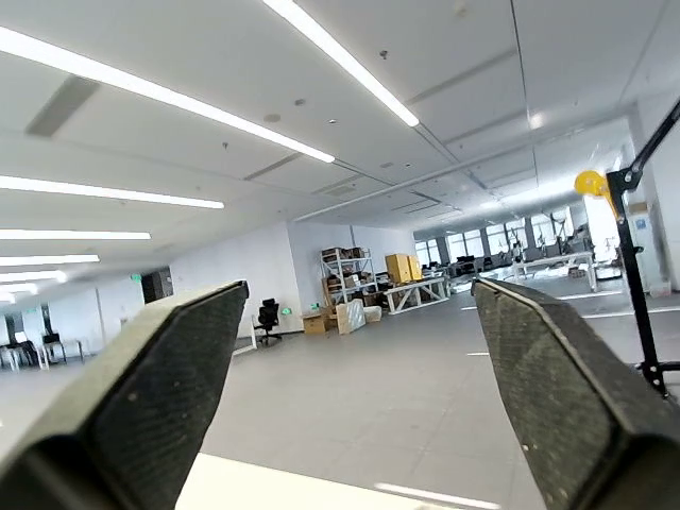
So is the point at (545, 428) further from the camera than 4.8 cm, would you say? Yes.
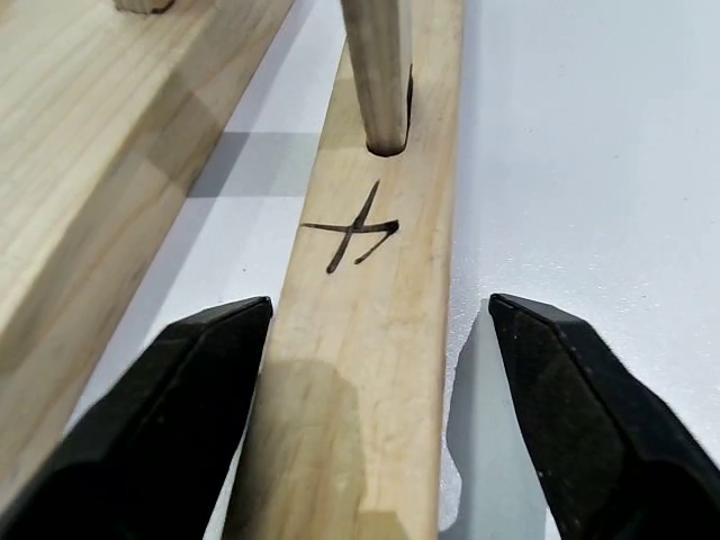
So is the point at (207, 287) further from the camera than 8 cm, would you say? Yes.
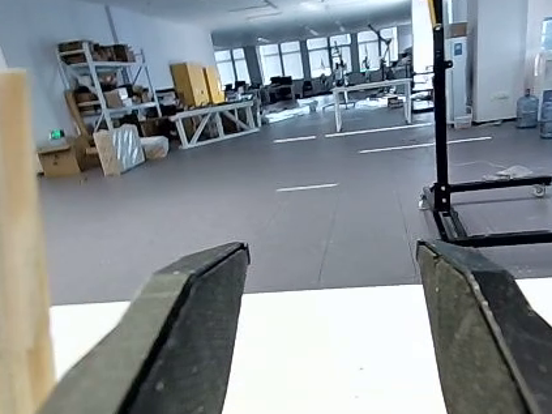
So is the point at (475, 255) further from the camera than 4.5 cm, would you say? Yes.
